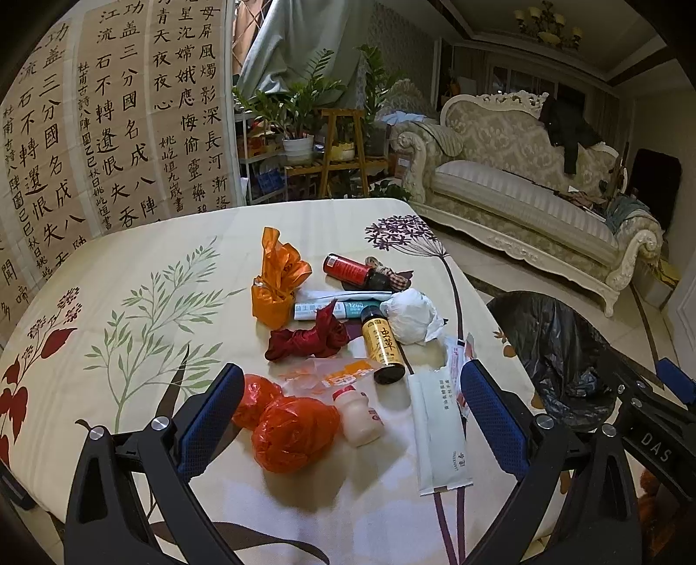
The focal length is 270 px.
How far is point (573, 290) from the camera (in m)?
1.281
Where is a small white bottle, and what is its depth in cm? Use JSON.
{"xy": [361, 422], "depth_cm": 14.9}
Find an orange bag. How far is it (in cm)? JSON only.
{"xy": [283, 271], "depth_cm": 24.4}
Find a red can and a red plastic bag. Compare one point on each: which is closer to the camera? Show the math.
Red can: at (339, 267), depth ~ 27.8 cm
Red plastic bag: at (259, 391), depth ~ 15.5 cm
Comparison: 15.5 < 27.8
Answer: red plastic bag
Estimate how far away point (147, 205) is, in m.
0.717
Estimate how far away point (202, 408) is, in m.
0.074
